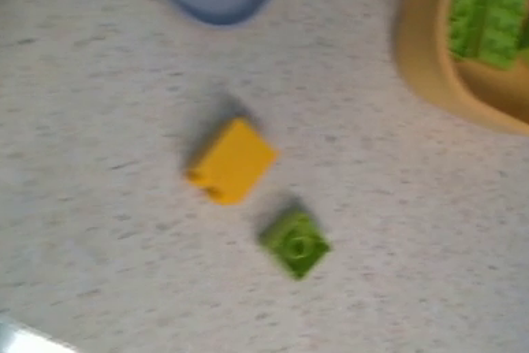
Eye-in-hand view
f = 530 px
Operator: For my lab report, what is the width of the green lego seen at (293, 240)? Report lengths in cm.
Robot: 3.6 cm
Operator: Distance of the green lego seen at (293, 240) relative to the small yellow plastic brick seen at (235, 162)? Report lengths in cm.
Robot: 6.2 cm
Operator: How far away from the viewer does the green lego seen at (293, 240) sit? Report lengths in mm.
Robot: 324 mm
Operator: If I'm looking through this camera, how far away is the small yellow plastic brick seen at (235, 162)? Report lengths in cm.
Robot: 29.3 cm
